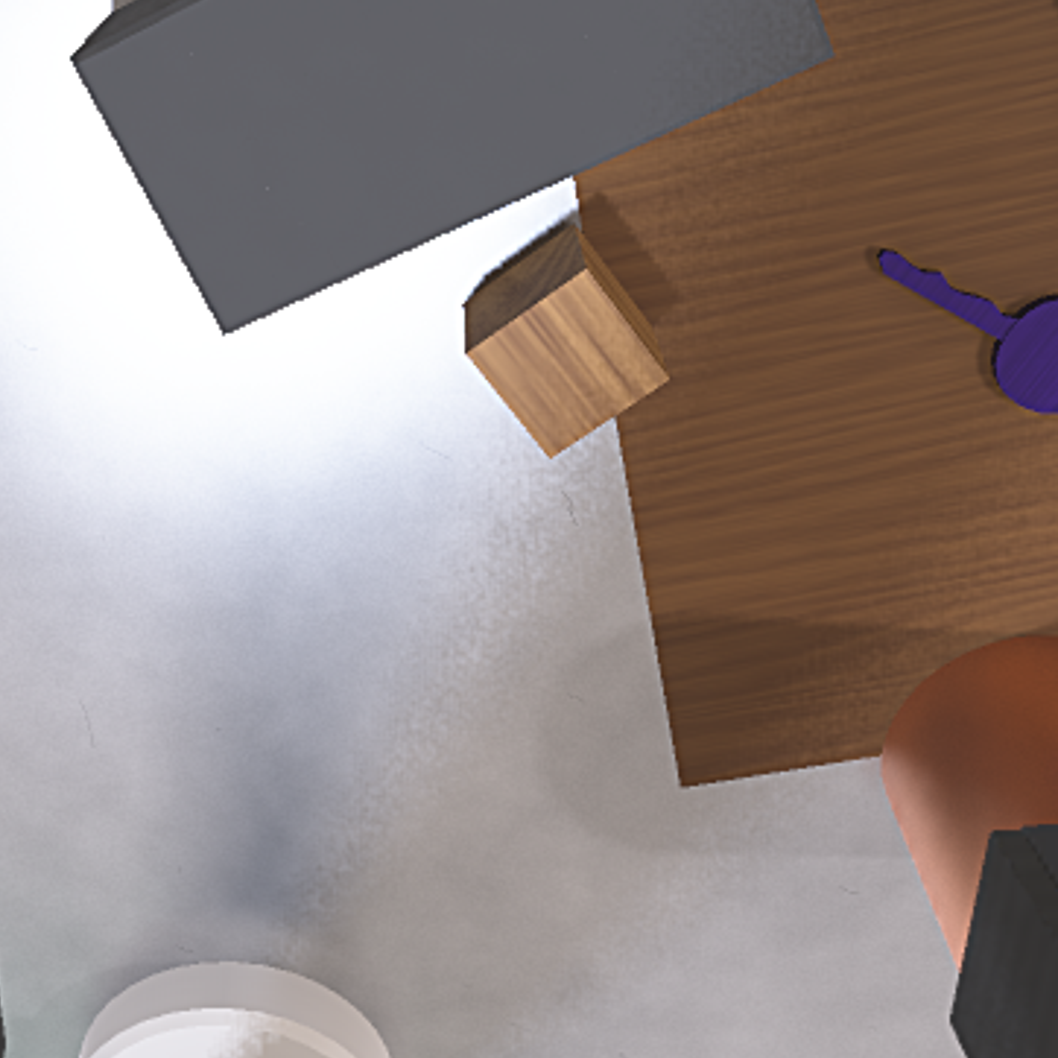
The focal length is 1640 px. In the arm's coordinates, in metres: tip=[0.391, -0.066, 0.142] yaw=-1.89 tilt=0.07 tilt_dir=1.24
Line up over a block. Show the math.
Block: pixel (448, 48)
Spot straight below the gripper: (445, 127)
Error right in the picture ~ 0.001 m
Error up in the picture ~ 0.014 m
Picture right, in the arm's axes = (cos(yaw), sin(yaw)) = (cos(-1.89), sin(-1.89)) = (-0.314, -0.949)
Picture up, in the arm's axes = (-sin(yaw), cos(yaw)) = (0.949, -0.314)
Move = error right * picture right + error up * picture up = 0.001 * (-0.314, -0.949) + 0.014 * (0.949, -0.314) = (0.013, -0.005) m
Goal = tip + move = (0.391, -0.066) + (0.013, -0.005) = (0.404, -0.071) m
Distance to move = sqrt(0.013**2 + (-0.005)**2) = 0.014 m
Lined up to begin with (within 0.02 m)? 0.014 < 0.02, so yes
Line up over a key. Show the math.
Key: pixel (1030, 340)
Spot straight below the gripper: (445, 127)
Error right in the picture ~ 0.126 m
Error up in the picture ~ -0.055 m
Picture right, in the arm's axes = (cos(yaw), sin(yaw)) = (cos(-1.89), sin(-1.89)) = (-0.314, -0.949)
Picture up, in the arm's axes = (-sin(yaw), cos(yaw)) = (0.949, -0.314)
Move = error right * picture right + error up * picture up = 0.126 * (-0.314, -0.949) + (-0.055) * (0.949, -0.314) = (-0.092, -0.102) m
Goal = tip + move = (0.391, -0.066) + (-0.092, -0.102) = (0.299, -0.168) m
Distance to move = sqrt((-0.092)**2 + (-0.102)**2) = 0.137 m
Lined up to begin with (within 0.02 m)? 0.137 >= 0.02, so no
